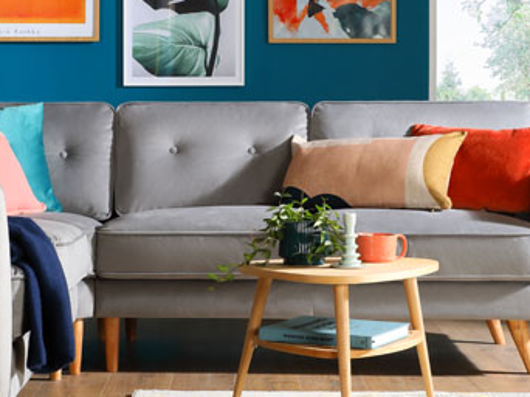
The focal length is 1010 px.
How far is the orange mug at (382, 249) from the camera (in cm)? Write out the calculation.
Edge pixels: (357, 247), (408, 247)
True span ≈ 12.5 cm
Span in pixels = 408 - 357 = 51 px
Depth = focal length · true span / span in pixels = 1010 · 12.5 / 51 = 247.5 cm
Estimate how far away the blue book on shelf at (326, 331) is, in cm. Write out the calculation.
Edge pixels: (260, 328), (406, 337)
True span ≈ 35.0 cm
Span in pixels = √((406 - 260)² + (337 - 328)²) = 146 px
Depth = focal length · true span / span in pixels = 1010 · 35.0 / 146 = 242.1 cm
